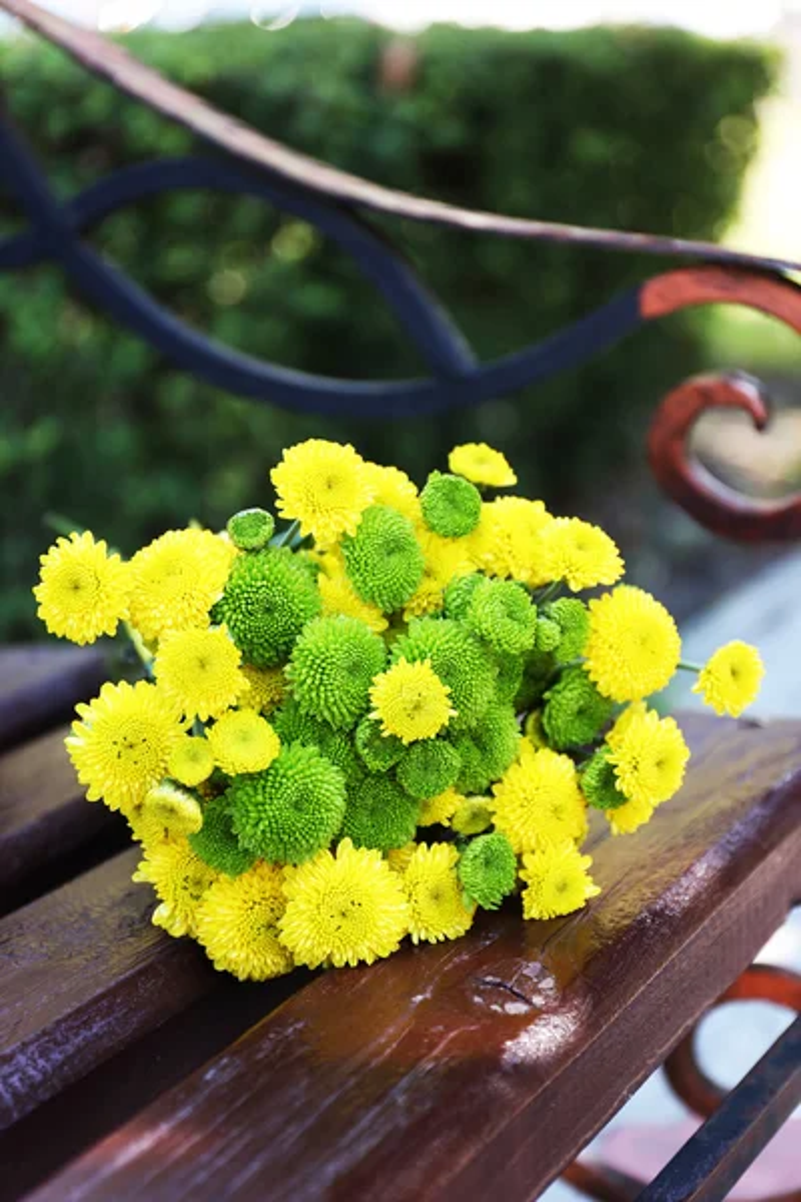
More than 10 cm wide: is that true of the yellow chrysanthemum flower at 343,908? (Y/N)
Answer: N
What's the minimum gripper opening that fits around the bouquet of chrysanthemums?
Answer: Side to side, the width of the bouquet of chrysanthemums is about 26.3 cm.
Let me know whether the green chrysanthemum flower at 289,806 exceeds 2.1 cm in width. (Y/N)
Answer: Y
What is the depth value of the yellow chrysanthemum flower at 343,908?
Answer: Along the camera's viewing axis, the yellow chrysanthemum flower at 343,908 is 79.3 cm out.
